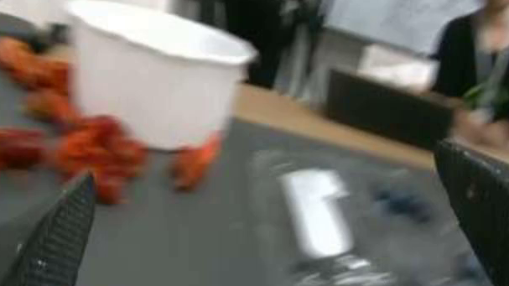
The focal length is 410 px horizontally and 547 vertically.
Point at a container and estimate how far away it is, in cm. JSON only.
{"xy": [163, 72], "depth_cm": 41.1}
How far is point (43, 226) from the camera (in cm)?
9.0
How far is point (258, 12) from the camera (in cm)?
275.4
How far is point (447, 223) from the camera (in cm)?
48.0
